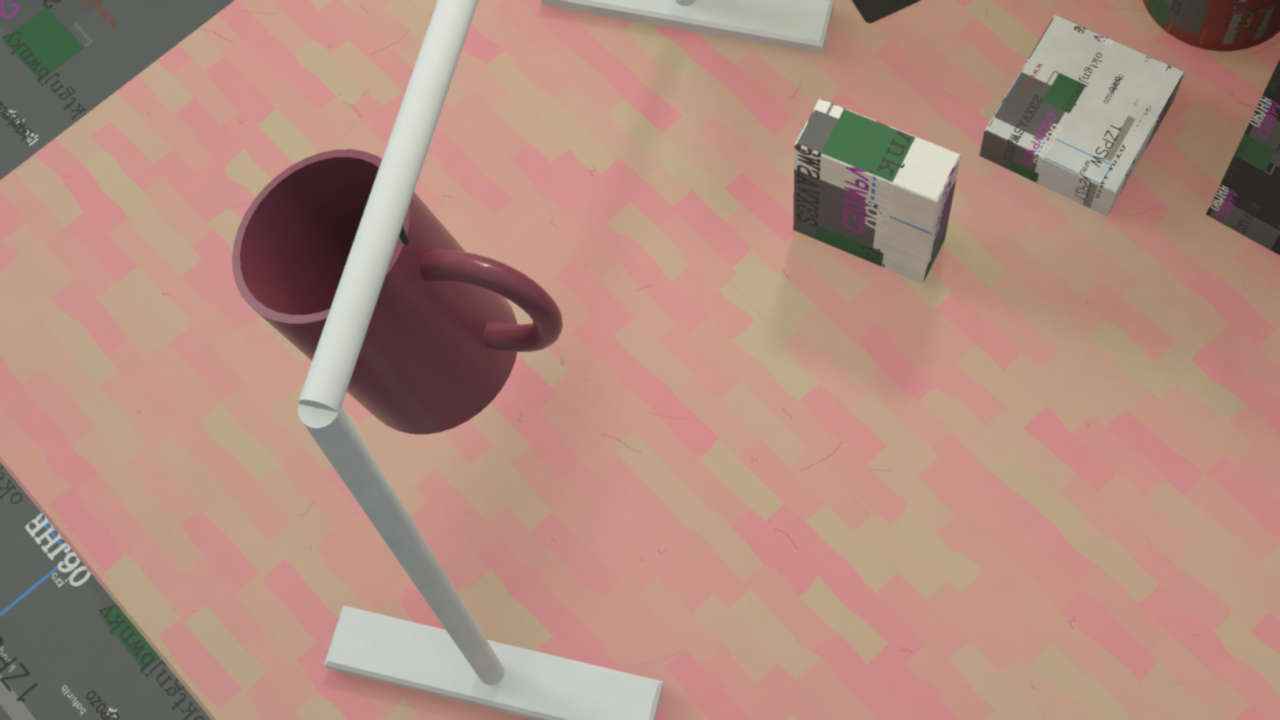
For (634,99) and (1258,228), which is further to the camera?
(634,99)

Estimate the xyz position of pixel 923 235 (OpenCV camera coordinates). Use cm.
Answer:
(13.8, -6.1, 87.5)

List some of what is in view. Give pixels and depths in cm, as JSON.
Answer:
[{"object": "mug", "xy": [421, 307], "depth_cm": 59.7}]

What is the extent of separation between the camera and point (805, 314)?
0.922 m

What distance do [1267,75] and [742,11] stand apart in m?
0.282

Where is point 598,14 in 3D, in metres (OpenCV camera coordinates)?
(-0.023, -0.192, 0.998)

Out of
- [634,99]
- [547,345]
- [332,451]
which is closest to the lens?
[332,451]

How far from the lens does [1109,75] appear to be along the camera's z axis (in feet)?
3.056

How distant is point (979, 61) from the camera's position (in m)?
0.972

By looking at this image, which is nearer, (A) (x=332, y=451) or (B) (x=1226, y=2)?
(A) (x=332, y=451)

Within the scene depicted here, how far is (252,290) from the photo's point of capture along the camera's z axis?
598 mm

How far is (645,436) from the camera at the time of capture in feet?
2.960

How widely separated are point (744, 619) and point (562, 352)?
0.553ft

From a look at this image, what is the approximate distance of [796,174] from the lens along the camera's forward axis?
88.3 centimetres

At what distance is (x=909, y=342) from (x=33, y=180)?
1.591ft

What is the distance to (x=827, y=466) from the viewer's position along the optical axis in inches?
35.01

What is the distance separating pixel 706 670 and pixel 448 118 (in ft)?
1.106

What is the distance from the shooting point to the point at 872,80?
0.972 metres
